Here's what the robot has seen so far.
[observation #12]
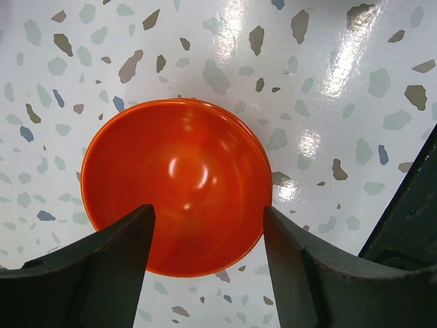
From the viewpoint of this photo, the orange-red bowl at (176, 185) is 19 cm away.
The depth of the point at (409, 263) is 22 cm.
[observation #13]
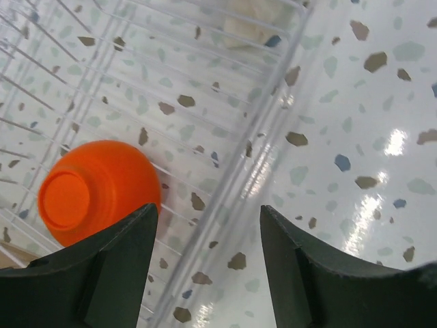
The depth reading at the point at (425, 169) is 22 cm.
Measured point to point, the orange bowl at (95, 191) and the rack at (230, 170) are 12 cm apart.
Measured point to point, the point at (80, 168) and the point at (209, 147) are 12 cm apart.
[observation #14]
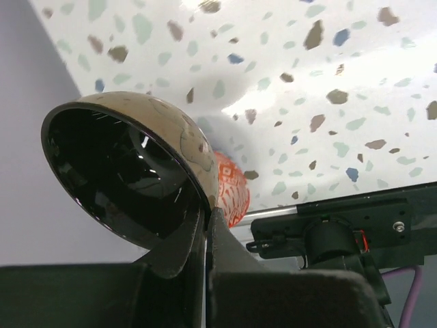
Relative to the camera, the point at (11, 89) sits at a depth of 28 cm.
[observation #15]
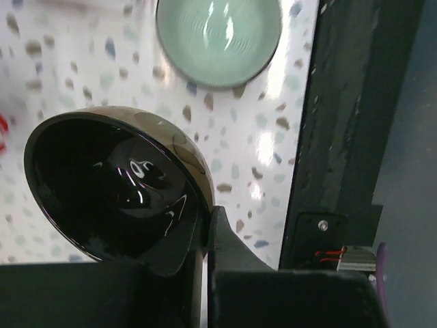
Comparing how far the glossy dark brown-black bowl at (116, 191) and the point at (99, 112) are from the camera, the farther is the glossy dark brown-black bowl at (116, 191).
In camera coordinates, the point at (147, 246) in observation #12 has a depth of 13 cm.
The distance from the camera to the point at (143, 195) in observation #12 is 19 cm.
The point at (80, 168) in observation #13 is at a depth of 21 cm.
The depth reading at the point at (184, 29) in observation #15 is 25 cm.
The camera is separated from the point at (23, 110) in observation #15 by 32 cm.
